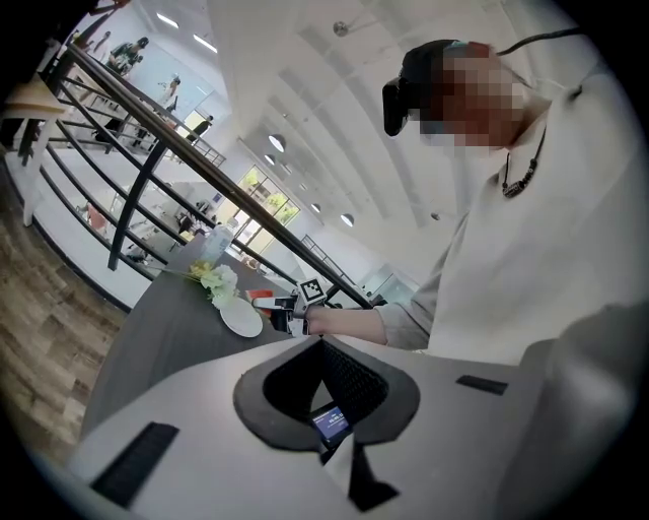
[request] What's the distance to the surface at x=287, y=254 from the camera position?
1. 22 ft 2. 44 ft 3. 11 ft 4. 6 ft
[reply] 1
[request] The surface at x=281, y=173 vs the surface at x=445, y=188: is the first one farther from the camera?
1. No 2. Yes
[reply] 2
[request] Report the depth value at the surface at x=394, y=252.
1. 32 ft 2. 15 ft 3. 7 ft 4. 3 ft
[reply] 2
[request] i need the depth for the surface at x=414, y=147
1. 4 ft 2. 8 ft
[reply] 2
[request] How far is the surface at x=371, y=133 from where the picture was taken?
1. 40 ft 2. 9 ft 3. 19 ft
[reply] 2
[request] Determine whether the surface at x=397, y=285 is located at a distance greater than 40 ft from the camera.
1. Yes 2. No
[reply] 2
